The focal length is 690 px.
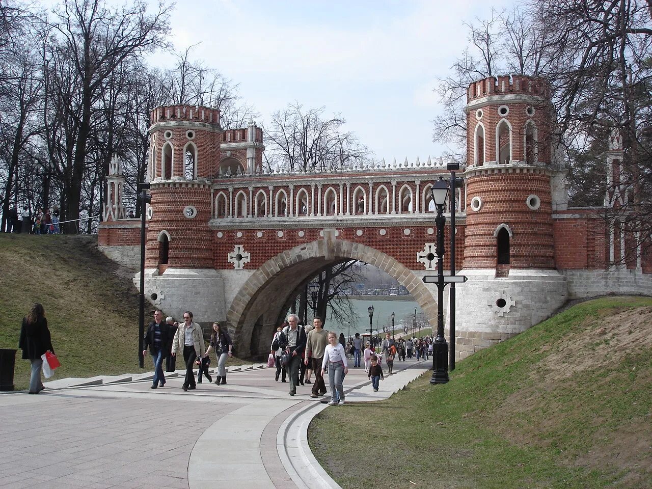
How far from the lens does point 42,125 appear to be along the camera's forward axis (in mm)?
35188

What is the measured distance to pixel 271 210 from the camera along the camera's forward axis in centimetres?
2495

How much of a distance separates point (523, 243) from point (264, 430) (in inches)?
530

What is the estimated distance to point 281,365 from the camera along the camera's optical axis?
1653 cm

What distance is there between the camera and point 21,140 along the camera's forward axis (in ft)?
105

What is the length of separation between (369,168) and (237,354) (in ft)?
27.9

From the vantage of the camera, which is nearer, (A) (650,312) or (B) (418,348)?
(A) (650,312)

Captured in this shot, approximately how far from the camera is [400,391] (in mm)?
14734

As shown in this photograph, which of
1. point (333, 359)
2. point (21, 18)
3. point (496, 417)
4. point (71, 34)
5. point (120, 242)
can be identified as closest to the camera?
point (496, 417)

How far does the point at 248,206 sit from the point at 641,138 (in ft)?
49.7

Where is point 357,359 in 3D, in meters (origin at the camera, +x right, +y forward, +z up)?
(1.20, 26.52, -4.41)

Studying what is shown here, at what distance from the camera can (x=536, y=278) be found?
784 inches

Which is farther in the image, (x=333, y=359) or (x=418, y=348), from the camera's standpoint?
(x=418, y=348)

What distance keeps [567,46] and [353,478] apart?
28.0 feet

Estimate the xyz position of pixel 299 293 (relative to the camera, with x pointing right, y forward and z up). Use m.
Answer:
(-1.12, 29.66, -2.08)

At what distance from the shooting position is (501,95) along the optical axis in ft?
68.1

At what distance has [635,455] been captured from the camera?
658 cm

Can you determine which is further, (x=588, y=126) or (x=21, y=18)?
(x=21, y=18)

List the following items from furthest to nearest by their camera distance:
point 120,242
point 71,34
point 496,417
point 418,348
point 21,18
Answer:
point 418,348 > point 71,34 > point 120,242 > point 21,18 > point 496,417

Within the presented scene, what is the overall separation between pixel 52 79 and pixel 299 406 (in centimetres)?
2693

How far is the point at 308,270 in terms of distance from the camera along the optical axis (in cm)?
2714

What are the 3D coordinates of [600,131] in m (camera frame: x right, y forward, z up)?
(4.81, 12.15, 1.99)

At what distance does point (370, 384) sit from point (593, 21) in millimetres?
9345
